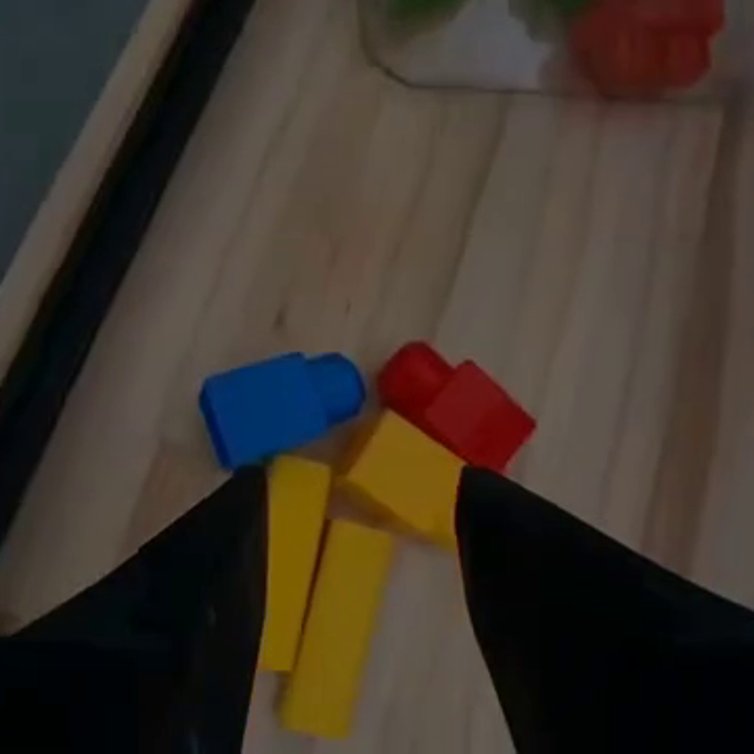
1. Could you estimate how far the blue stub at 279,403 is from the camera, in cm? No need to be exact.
~24cm
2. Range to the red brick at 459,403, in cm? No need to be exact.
~26cm
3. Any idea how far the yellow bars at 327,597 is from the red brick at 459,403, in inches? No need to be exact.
~3in
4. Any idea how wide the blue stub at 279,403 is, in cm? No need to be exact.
~3cm
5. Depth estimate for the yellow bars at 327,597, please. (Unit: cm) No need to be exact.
~25cm
